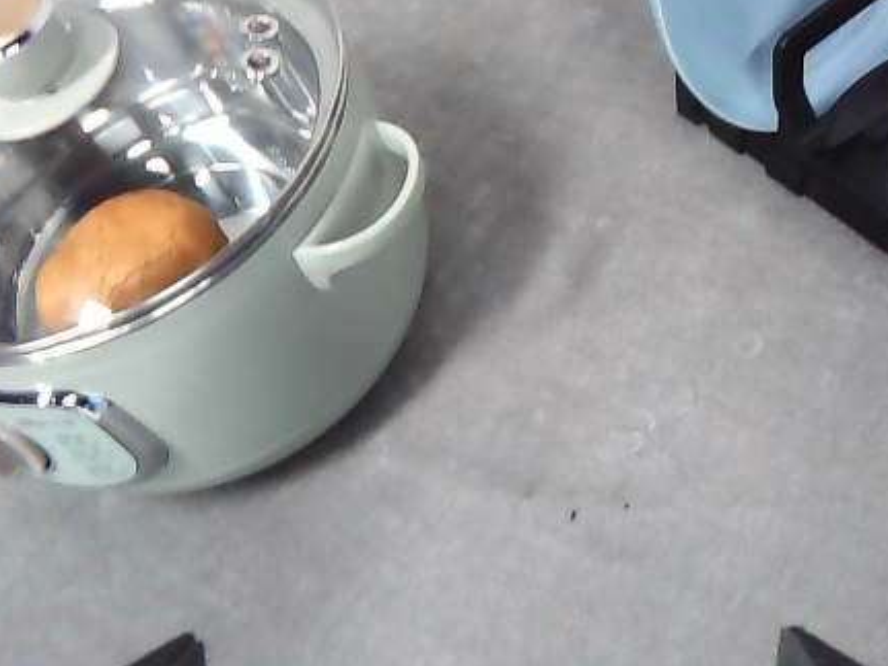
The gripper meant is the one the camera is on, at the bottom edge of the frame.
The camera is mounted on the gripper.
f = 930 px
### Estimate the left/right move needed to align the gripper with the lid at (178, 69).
6.3 in left

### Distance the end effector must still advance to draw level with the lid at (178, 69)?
16.2 in

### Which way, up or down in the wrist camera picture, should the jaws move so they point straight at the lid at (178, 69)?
up

